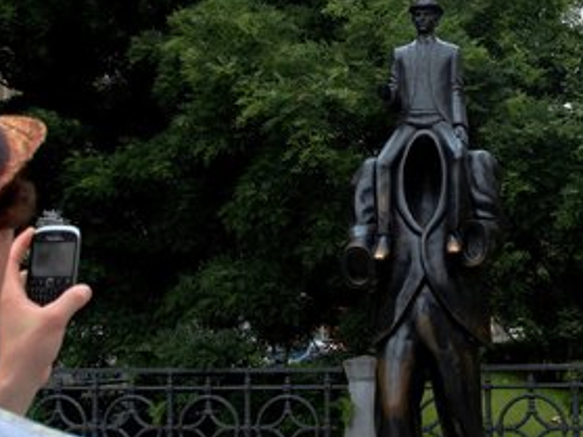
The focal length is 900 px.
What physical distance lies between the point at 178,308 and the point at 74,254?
8103 millimetres

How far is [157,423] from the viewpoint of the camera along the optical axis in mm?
8960

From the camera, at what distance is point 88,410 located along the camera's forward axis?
32.3 ft

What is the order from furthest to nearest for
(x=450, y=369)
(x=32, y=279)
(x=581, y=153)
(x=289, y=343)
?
(x=289, y=343), (x=581, y=153), (x=450, y=369), (x=32, y=279)

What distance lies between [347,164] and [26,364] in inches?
293

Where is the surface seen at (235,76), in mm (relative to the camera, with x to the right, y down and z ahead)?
(-566, -1457, 9481)

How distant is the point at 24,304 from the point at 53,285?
0.54 m

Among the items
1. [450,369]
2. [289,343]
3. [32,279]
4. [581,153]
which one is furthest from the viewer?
[289,343]

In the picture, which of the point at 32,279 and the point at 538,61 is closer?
the point at 32,279

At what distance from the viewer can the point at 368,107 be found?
9114mm

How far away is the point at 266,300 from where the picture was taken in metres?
9.60

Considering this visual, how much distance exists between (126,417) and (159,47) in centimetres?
401

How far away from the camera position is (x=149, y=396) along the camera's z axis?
9497 mm

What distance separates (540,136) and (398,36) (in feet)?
5.81

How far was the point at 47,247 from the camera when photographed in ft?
7.34

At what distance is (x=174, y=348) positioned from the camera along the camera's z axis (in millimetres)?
9230

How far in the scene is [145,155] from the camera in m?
10.7

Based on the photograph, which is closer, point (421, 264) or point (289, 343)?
point (421, 264)

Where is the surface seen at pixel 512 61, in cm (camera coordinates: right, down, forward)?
(238, -168, 960)

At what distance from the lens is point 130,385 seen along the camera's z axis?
9.07m

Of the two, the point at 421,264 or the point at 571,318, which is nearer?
the point at 421,264

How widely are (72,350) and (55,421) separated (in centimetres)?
97

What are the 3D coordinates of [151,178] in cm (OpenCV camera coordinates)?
(-160, -45, 1066)
